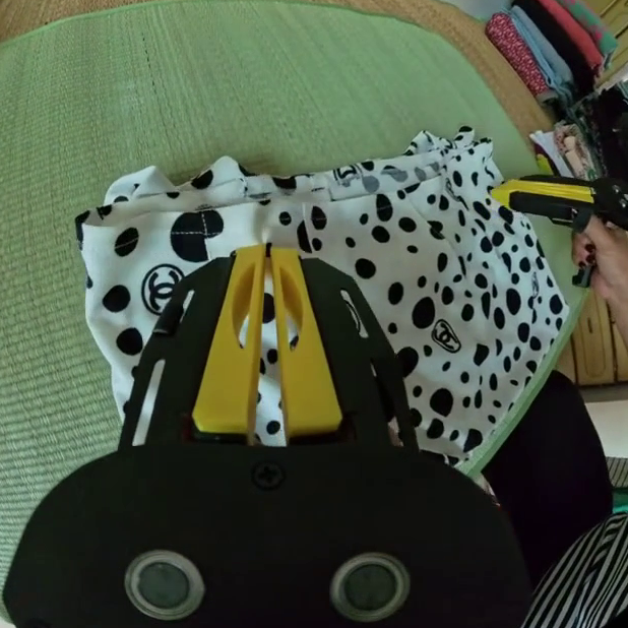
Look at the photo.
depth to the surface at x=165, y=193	18.0cm.
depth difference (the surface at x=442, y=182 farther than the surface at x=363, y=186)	4.5cm.
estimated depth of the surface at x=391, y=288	25.9cm.
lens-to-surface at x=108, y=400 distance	17.3cm.
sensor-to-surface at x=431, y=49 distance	42.2cm.
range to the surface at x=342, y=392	7.5cm.
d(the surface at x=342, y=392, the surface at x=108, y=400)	19.0cm.
